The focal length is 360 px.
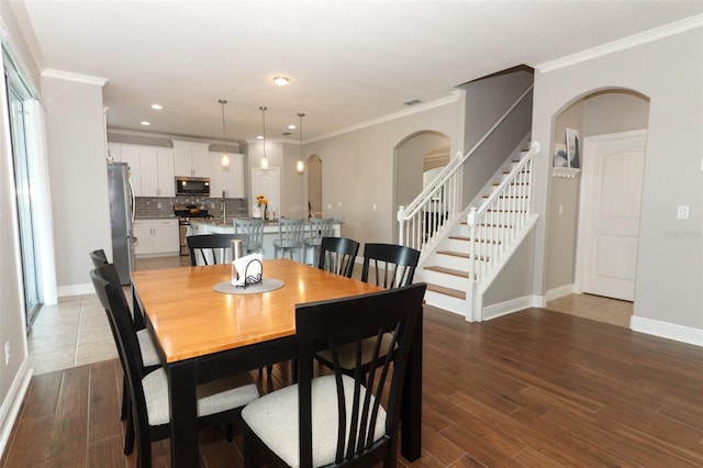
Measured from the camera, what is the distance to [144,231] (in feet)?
24.5

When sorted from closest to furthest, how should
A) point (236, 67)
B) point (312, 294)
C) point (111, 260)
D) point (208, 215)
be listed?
point (312, 294)
point (236, 67)
point (111, 260)
point (208, 215)

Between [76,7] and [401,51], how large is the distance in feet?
8.94

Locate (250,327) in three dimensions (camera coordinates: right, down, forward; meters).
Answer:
(-0.37, 0.35, 1.32)

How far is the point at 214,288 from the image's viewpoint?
74.1 inches

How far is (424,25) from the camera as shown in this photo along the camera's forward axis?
3012 mm

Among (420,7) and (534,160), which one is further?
(534,160)

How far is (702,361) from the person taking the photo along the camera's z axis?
2758mm

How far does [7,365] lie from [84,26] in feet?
8.97

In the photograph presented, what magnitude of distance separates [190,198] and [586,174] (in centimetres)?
777

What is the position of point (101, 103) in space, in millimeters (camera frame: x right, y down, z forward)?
(-3133, -1632, 4461)

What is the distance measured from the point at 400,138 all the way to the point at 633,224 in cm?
343

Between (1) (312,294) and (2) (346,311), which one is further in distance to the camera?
(1) (312,294)

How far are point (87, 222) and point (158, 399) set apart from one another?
4.09 meters

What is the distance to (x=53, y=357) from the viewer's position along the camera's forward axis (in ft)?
9.16

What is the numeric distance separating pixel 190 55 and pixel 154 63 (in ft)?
1.70

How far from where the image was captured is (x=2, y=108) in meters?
2.22

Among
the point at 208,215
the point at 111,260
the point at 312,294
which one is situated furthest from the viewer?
the point at 208,215

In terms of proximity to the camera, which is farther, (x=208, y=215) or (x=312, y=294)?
(x=208, y=215)

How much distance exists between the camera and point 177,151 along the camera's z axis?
7.88 meters

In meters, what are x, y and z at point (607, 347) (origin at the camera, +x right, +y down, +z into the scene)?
(2.18, 0.97, 3.03)

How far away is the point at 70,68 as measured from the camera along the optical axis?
13.2 feet

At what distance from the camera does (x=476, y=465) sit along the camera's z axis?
1.68m
